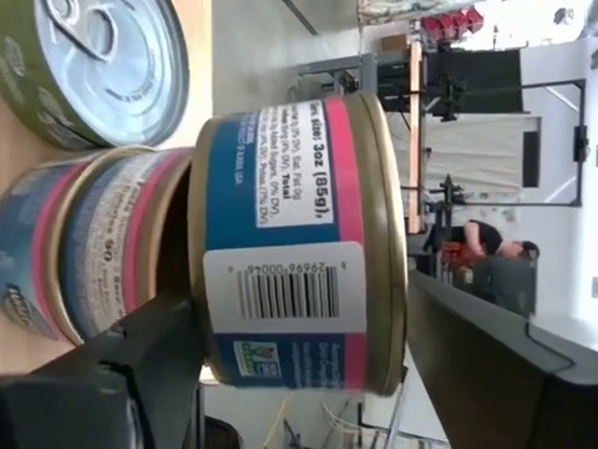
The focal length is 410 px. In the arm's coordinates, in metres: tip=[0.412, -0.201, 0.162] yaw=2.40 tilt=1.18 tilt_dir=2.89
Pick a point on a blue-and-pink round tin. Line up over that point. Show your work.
Blue-and-pink round tin: pixel (295, 243)
Spot straight below the gripper: (17, 279)
Offset right in the picture ≈ -0.021 m (measured in the arm's xy plane; from this camera angle, the point appears right of the landing spot)
Offset up in the picture ≈ 0.012 m
Picture right, in the arm's axes = (cos(yaw), sin(yaw)) = (cos(2.40), sin(2.40)) = (-0.737, 0.675)
Picture up, in the arm's axes = (-sin(yaw), cos(yaw)) = (-0.675, -0.737)
Move = offset right · picture right + offset up · picture up = -0.021 · (-0.737, 0.675) + 0.012 · (-0.675, -0.737) = (0.007, -0.023) m
Goal = tip + move = (0.412, -0.201) + (0.007, -0.023) = (0.419, -0.224) m
Length of the move = √(0.007² + (-0.023)²) = 0.024 m
Lined up before the move (within 0.02 m)? 0.024 ≥ 0.02, so no
